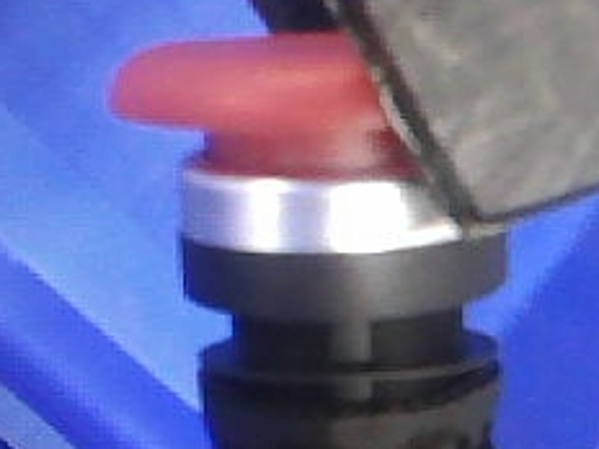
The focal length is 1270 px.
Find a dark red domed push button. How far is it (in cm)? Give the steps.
Pixel: (287, 104)
Edges: (263, 37), (263, 174)
Size in the image = 174 - 37 = 137 px
True size ≈ 1.1 cm
Depth = focal length × true size / size in the image = 1270 × 1.1 / 137 = 10.2 cm
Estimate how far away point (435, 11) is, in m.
0.101
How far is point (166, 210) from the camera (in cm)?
34.3
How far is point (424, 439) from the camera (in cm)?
11.5
